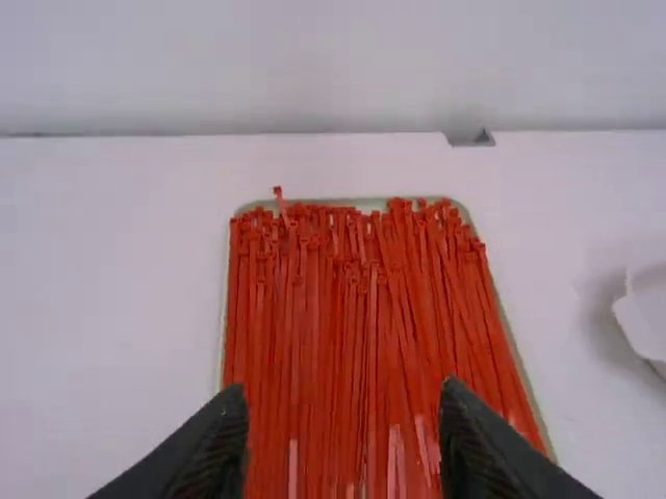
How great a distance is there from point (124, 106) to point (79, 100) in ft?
0.162

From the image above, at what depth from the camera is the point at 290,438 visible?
0.309m

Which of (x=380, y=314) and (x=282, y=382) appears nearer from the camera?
(x=282, y=382)

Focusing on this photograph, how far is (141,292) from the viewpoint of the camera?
38.0 centimetres

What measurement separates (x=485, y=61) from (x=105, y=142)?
1.583 feet

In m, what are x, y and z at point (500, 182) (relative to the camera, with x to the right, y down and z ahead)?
(0.197, -0.089, 0.506)

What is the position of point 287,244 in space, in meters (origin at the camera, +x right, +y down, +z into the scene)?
(-0.055, -0.009, 0.413)

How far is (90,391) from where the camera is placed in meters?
0.324

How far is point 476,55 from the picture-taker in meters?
0.496

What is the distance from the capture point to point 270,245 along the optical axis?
411 mm

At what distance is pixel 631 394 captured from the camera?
35.8 centimetres

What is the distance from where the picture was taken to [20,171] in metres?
0.458

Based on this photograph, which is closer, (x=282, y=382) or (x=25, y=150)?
(x=282, y=382)

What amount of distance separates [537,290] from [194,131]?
462 mm

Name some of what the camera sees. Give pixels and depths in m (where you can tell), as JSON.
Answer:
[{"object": "pale rectangular tray", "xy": [222, 342], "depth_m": 0.354}, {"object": "cable ties", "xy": [360, 334]}]

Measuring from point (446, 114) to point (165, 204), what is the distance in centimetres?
38.3

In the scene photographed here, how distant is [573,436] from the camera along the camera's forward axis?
13.14 inches

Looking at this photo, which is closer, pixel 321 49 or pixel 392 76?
pixel 321 49
